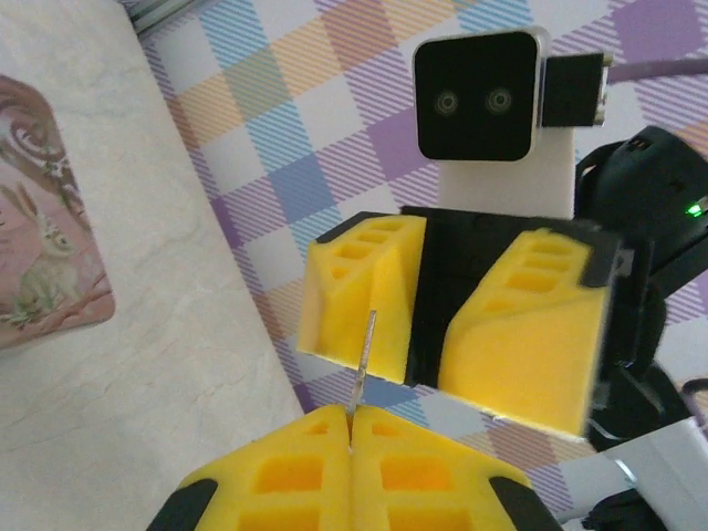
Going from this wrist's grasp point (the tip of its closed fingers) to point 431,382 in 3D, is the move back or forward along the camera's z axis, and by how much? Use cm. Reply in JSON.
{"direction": "forward", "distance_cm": 7.3}

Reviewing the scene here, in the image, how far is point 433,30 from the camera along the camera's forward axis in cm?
61.4

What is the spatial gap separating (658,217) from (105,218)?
0.465m

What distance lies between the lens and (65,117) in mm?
442

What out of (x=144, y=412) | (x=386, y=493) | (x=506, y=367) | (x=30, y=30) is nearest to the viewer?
(x=386, y=493)

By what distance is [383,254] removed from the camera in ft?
0.396

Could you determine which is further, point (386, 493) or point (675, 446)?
point (675, 446)

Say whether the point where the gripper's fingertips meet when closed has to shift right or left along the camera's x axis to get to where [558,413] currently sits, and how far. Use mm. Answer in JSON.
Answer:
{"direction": "right", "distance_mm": 41}

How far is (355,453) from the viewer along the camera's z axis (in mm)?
70

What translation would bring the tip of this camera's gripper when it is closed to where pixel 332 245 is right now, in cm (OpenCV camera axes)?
(-0.5, -4.2, 3.5)

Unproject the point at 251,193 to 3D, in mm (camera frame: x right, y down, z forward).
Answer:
(-158, -122, 714)

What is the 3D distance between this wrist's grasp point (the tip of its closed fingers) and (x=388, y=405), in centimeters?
68.2

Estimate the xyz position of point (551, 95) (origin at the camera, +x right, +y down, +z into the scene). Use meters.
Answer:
(0.066, -0.055, 0.139)

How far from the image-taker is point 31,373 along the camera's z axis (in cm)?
32.1

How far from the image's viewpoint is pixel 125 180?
1.618ft

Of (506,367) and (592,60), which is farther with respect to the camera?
(592,60)

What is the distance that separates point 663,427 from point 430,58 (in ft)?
0.792

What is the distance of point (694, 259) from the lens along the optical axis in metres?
0.206

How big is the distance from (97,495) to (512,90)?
0.394m

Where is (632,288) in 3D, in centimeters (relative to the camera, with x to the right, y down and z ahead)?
(9.4, 0.7, 14.3)

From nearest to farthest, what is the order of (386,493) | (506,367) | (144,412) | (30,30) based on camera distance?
(386,493)
(506,367)
(144,412)
(30,30)

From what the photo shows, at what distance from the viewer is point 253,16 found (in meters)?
0.656

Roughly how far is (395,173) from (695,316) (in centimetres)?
48.1

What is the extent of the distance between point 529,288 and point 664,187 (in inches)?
5.51

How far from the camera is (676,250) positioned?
0.201 metres

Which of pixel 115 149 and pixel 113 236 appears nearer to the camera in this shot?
pixel 113 236

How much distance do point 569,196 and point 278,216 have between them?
23.51 inches
